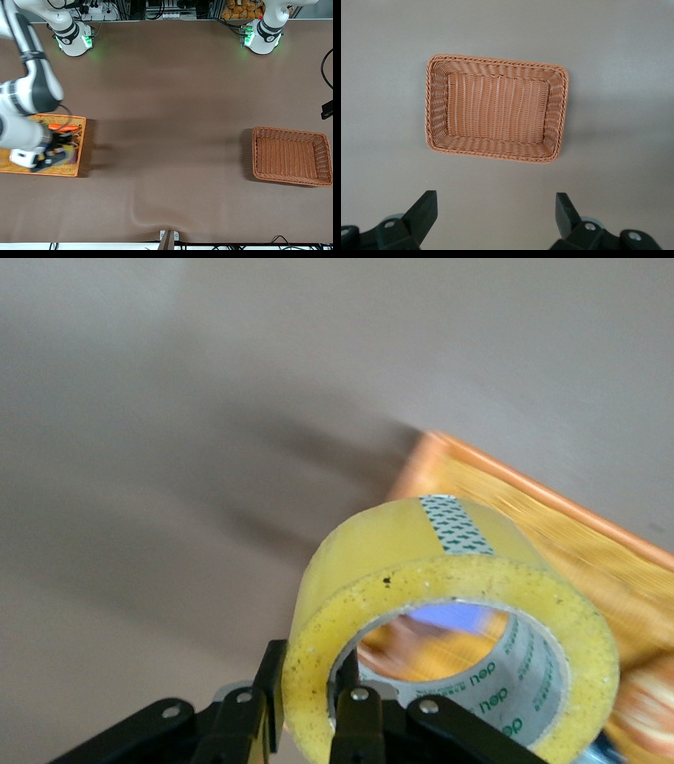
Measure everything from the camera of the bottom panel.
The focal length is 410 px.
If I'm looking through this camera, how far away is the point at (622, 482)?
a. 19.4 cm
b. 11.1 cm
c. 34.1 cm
c
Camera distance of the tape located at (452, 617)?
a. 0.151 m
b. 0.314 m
b
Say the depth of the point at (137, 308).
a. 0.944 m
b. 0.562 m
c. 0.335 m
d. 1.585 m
c
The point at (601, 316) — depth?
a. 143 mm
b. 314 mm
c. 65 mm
b
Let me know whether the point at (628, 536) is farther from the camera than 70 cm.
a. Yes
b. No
b
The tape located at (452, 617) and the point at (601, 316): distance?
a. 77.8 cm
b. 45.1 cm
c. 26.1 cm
c
